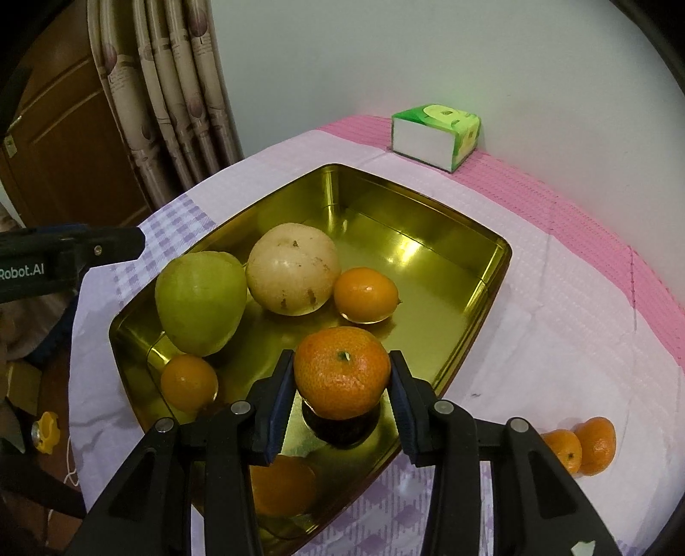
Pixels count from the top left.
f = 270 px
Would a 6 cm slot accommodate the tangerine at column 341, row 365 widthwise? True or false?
True.
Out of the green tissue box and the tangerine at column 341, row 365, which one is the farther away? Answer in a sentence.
Comparing the green tissue box with the tangerine at column 341, row 365, the object at greater depth is the green tissue box.
